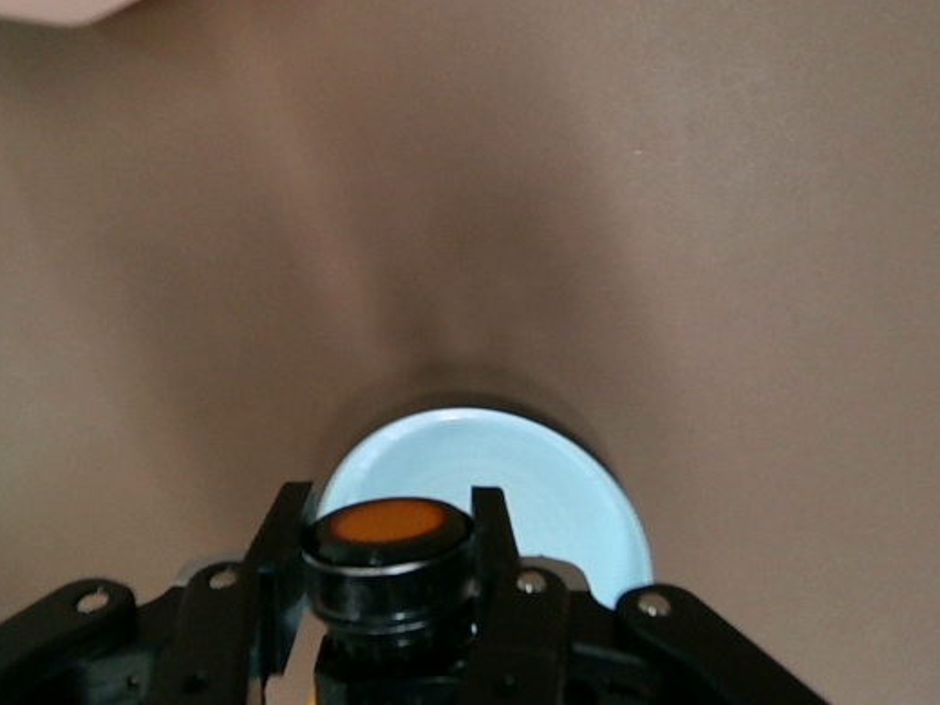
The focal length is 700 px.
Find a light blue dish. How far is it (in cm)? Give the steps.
Location: (573, 516)
Endpoints: (359, 445), (644, 538)
Apparent span = √((644 - 359)² + (538 - 445)²) = 300 px
Physical span ≈ 15.9 cm
Depth = focal length · physical span / apparent span = 700 · 15.9 / 300 = 37.1 cm
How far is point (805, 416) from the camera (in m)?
0.349
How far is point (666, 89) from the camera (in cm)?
33.9
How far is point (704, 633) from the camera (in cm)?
10.2
